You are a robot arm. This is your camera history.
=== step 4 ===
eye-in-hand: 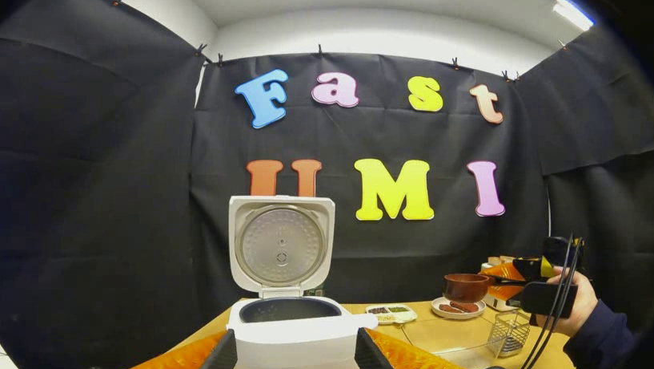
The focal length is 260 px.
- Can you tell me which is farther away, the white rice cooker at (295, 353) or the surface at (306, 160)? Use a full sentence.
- Depth comparison of the white rice cooker at (295, 353) and the surface at (306, 160): the farther is the surface at (306, 160).
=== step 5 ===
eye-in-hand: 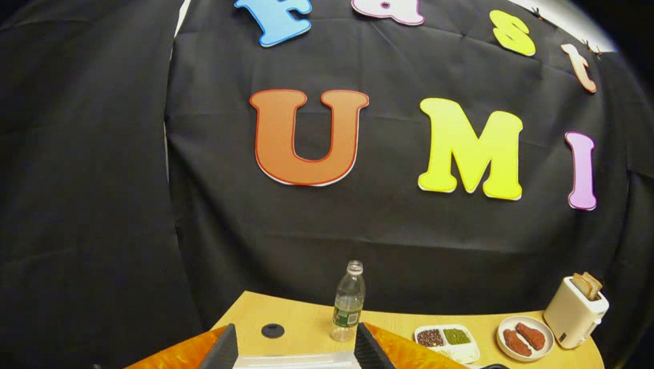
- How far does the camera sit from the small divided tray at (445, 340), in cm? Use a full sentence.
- The camera's distance to the small divided tray at (445, 340) comes out to 42.0 cm.
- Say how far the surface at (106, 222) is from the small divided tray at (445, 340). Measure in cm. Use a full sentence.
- The 3D distance between the surface at (106, 222) and the small divided tray at (445, 340) comes to 86.5 cm.
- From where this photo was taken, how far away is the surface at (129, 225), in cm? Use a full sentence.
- The camera depth at the surface at (129, 225) is 51.3 cm.
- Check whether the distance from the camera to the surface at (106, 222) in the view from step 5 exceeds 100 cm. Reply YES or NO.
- NO
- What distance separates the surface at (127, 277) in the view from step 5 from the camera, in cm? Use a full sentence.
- The distance from the camera to the surface at (127, 277) in the view from step 5 is 48.7 cm.
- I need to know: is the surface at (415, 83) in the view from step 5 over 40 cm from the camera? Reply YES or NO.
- YES
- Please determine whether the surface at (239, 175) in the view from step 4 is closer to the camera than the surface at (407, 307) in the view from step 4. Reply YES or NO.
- NO
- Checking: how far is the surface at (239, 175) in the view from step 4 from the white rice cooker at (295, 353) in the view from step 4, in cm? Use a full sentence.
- The real-world distance between the surface at (239, 175) in the view from step 4 and the white rice cooker at (295, 353) in the view from step 4 is approximately 92.0 cm.
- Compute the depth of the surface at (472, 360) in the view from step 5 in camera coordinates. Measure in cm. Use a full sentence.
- The surface at (472, 360) in the view from step 5 appears at a camera distance of 33.8 cm.
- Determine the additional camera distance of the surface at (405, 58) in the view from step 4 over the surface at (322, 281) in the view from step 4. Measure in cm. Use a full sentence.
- The difference in camera distance, the surface at (405, 58) in the view from step 4 minus the surface at (322, 281) in the view from step 4, is 63.7 cm.
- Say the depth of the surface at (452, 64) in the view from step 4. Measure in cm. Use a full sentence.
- Seen from the camera, the surface at (452, 64) in the view from step 4 lies at a depth of 115.3 cm.
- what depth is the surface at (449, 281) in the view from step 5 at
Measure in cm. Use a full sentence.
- The camera depth at the surface at (449, 281) in the view from step 5 is 66.0 cm.
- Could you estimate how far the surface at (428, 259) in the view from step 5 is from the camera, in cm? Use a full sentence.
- The camera depth at the surface at (428, 259) in the view from step 5 is 66.0 cm.
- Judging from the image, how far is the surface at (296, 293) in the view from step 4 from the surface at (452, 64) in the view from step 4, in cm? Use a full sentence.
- The Euclidean distance from the surface at (296, 293) in the view from step 4 to the surface at (452, 64) in the view from step 4 measures 144.4 cm.
